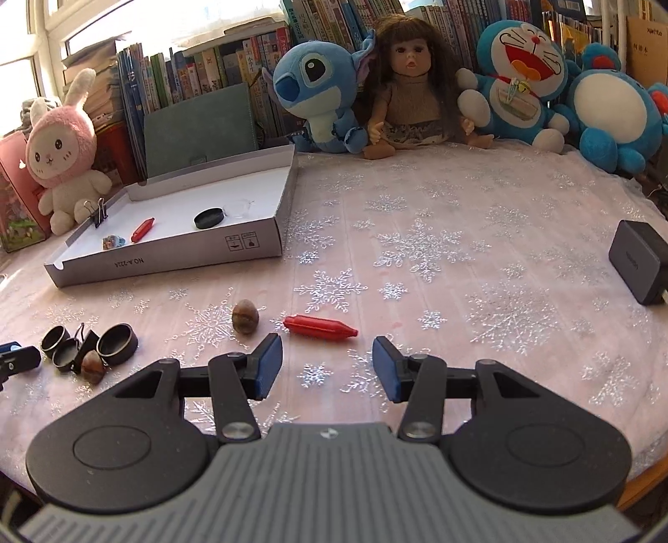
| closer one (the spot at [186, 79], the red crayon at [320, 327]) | the red crayon at [320, 327] |
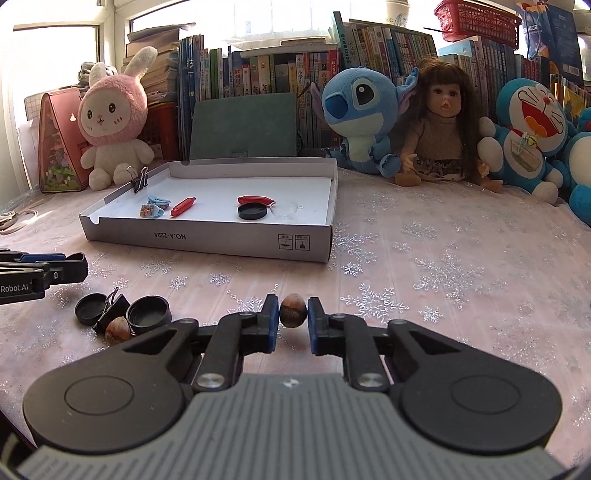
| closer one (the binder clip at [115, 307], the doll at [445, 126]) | the binder clip |
